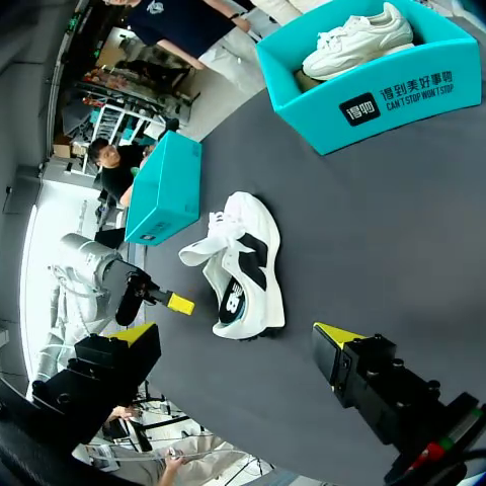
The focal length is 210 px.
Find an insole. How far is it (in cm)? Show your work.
Location: (233, 304)
Opposite edges: (227, 323), (239, 284)
Size in the image = √((239 − 227)² + (323 − 284)²) = 41 px
Physical size ≈ 6.9 cm
Distance from the camera = focal length × physical size / size in the image = 210 × 6.9 / 41 = 35.3 cm
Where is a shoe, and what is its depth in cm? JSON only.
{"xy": [239, 248], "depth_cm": 35.9}
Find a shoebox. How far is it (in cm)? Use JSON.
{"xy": [366, 91], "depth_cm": 18.6}
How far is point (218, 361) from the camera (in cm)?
47.7
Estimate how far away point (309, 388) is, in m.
0.30
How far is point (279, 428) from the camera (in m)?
0.31
